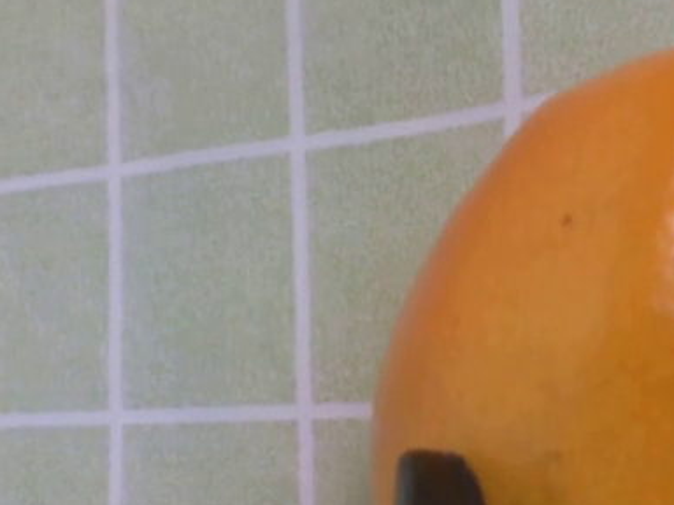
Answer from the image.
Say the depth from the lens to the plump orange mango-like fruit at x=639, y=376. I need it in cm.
10.4 centimetres

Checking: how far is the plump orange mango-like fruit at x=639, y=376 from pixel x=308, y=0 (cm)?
12.9 centimetres

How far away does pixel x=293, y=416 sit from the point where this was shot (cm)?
20.0 centimetres

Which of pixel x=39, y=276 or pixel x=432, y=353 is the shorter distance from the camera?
Pixel x=432, y=353

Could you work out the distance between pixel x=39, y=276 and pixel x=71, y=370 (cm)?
2.3 centimetres

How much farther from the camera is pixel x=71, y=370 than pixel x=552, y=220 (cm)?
11.2 centimetres

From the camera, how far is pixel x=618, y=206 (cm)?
10.8 centimetres

